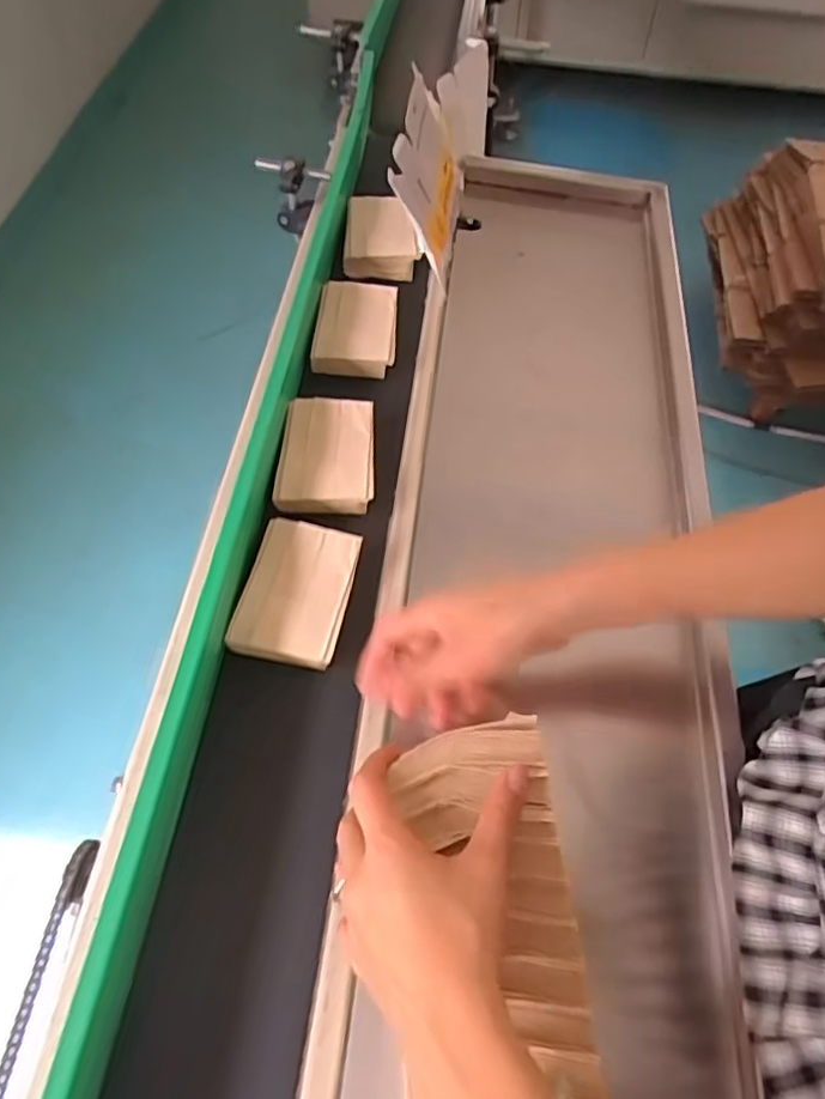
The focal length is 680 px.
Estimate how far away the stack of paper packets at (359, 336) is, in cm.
67.0
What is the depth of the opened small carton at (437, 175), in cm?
77.4
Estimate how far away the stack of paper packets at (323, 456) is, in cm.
57.9
